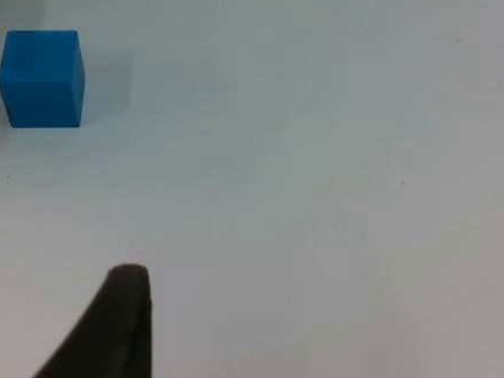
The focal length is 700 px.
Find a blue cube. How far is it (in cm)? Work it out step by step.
Pixel: (42, 79)
Edge pixels: (41, 30), (41, 127)
Size in the image = 127 − 30 = 97 px
True size ≈ 6.8 cm
Depth = focal length × true size ÷ size in the image = 700 × 6.8 ÷ 97 = 49.1 cm
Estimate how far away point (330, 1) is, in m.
0.585
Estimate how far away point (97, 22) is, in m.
0.571
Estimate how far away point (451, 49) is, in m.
0.549
